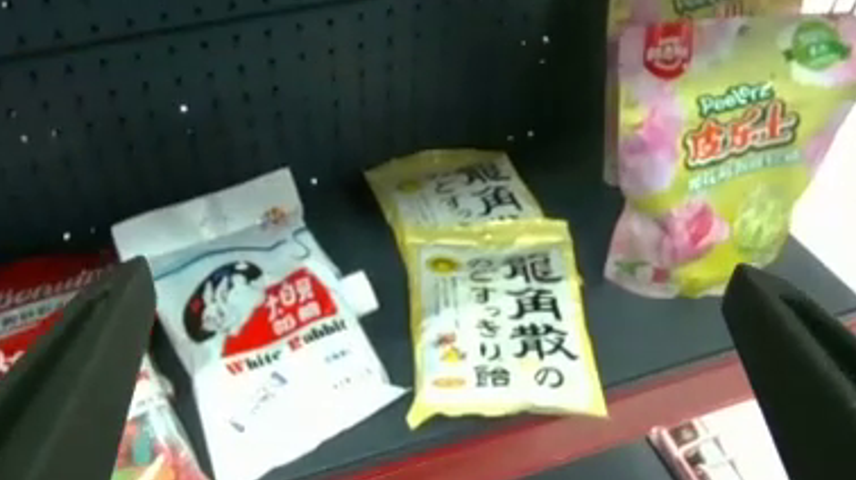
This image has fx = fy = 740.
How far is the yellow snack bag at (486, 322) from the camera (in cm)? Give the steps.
True size: about 12.2 cm
Opposite edges: (414, 327), (583, 316)
Apparent size = sqrt((583 - 414)^2 + (327 - 316)^2) = 169 px
Distance from the camera = focal length * true size / apparent size = 740 * 12.2 / 169 = 53.4 cm
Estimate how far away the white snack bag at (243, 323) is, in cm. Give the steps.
True size: about 12.4 cm
Opposite edges: (179, 356), (339, 276)
Apparent size = sqrt((339 - 179)^2 + (356 - 276)^2) = 179 px
Distance from the camera = focal length * true size / apparent size = 740 * 12.4 / 179 = 51.3 cm
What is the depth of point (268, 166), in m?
0.634
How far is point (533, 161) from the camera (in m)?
0.682
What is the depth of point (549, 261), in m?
0.569
